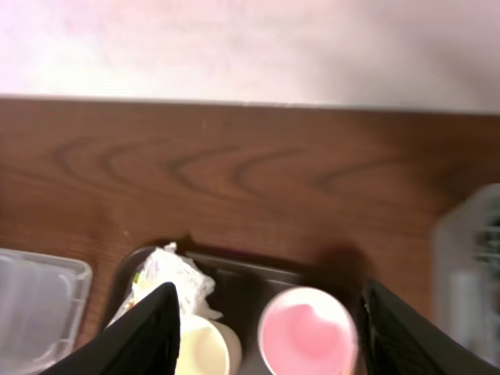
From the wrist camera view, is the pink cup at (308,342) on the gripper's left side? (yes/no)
No
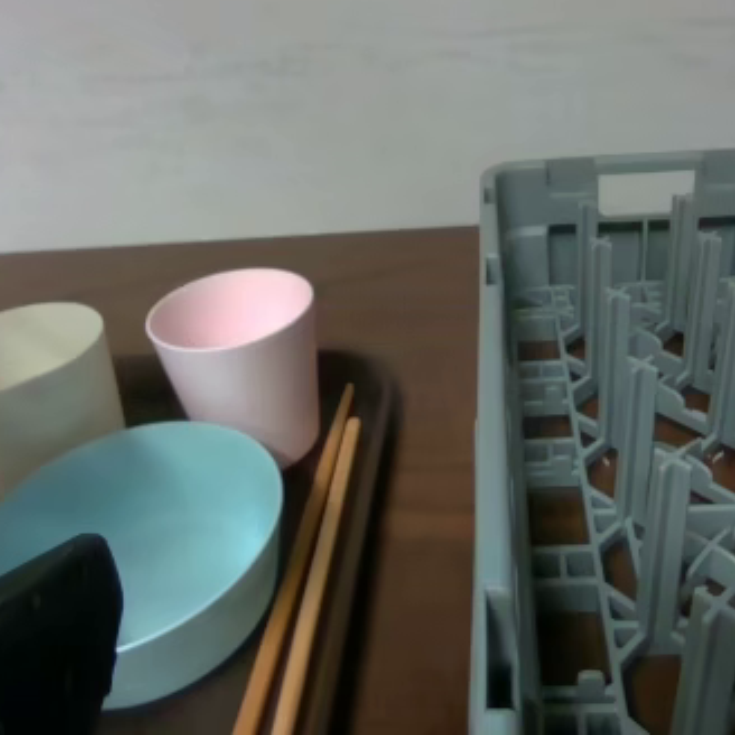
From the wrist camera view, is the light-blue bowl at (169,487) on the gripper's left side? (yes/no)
Yes
